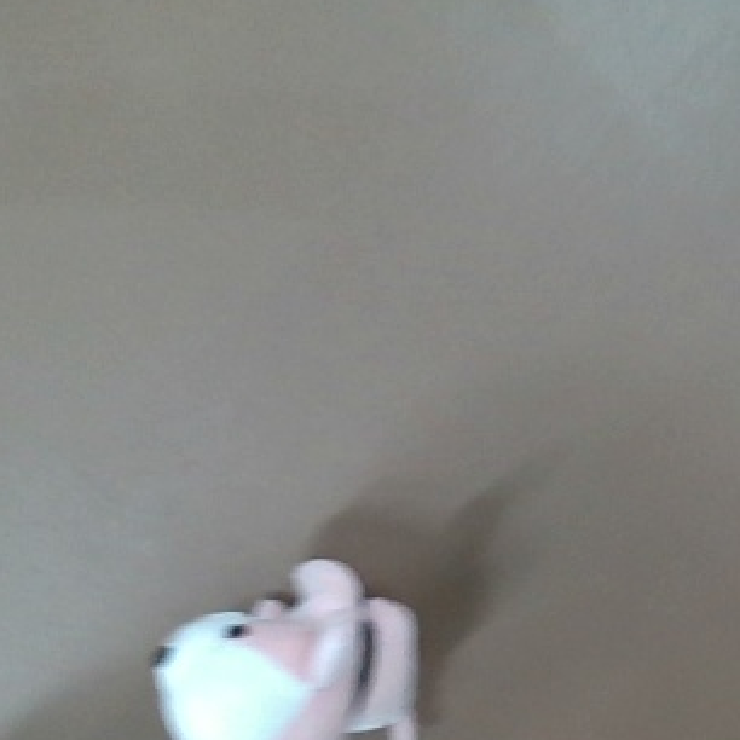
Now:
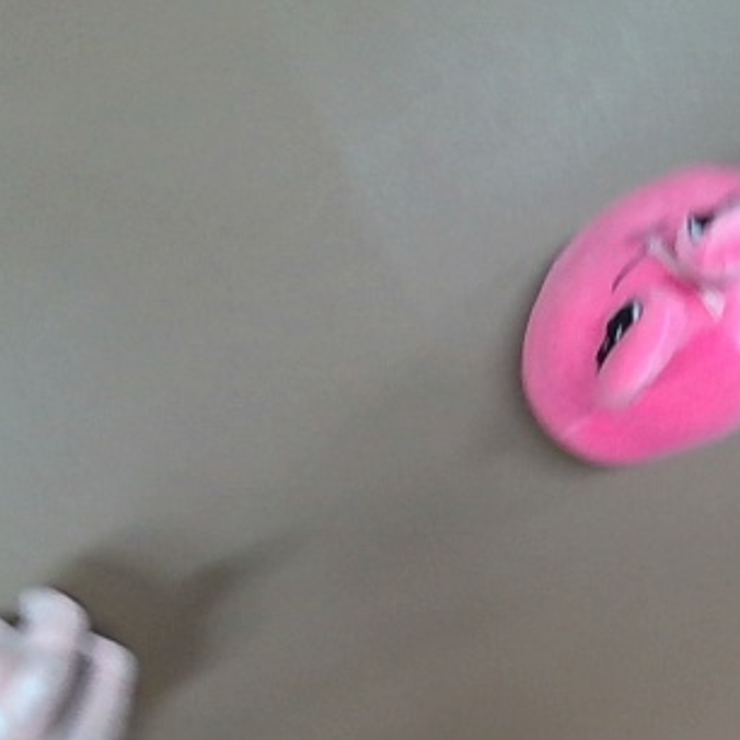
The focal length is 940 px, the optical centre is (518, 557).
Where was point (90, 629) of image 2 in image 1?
[365, 594]
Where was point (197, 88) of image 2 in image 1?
out of view
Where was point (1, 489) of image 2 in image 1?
[249, 461]
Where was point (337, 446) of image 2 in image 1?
[589, 330]
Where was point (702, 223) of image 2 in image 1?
out of view
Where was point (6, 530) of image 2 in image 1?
[262, 504]
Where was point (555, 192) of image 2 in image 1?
out of view
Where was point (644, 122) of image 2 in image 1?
out of view
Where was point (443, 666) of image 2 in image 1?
out of view
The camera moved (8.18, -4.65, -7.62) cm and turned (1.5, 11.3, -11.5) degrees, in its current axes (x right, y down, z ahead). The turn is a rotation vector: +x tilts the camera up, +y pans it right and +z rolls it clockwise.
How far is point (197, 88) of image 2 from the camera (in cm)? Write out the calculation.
Same point in image 1: out of view, so can't triangulate
Depth ~ 57.6 cm
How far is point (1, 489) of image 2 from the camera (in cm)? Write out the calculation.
Same point in image 1: (249, 461)
Lens distortion: small
Corrected for the turn = (249, 461) rotated by (-1.5, -11.3, 11.5) degrees = (61, 404)
Parallax in y = 404 - 489 = -85 px
Pixels from centre = 404 - 557 = -153 px
Depth = (focal length * move down - pixels from centre * move ahead) / parallax = (940 * (-4.65) - (-153) * (-7.62)) / (-85) = (-4371 - 1165.86) / (-85) = -5536.86 / (-85) = 65.1 cm
